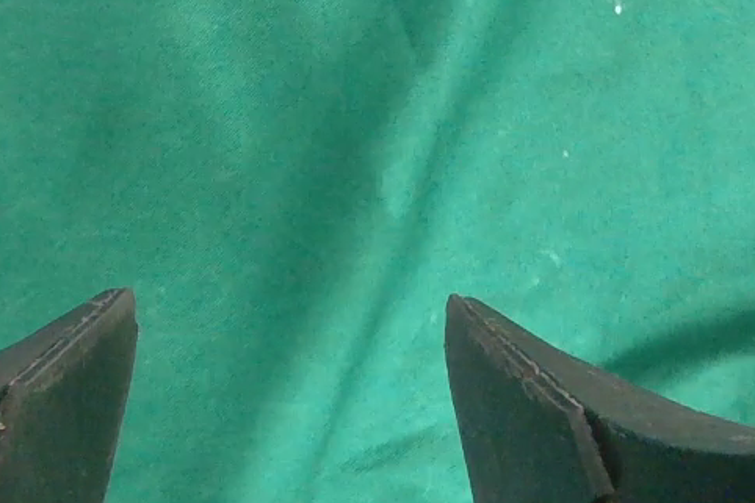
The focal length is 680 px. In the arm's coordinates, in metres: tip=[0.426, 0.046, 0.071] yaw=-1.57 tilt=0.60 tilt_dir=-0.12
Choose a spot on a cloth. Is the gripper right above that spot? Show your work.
Cloth: at (301, 88)
Spot straight below the gripper: (274, 237)
Offset right in the image: about 0.007 m
Offset up in the image: about 0.044 m
Image right, in the arm's axes = (cos(yaw), sin(yaw)) = (cos(-1.57), sin(-1.57)) = (0.001, -1.000)
Image up, in the arm's axes = (-sin(yaw), cos(yaw)) = (1.000, 0.001)
Move = offset right * image right + offset up * image up = 0.007 * (0.001, -1.000) + 0.044 * (1.000, 0.001) = (0.044, -0.007) m
Target = tip + move = (0.426, 0.046) + (0.044, -0.007) = (0.470, 0.039) m
Distance to move = sqrt(0.044^2 + (-0.007)^2) = 0.045 m
Lined up (within 0.02 m)? 0.045 >= 0.02, so no
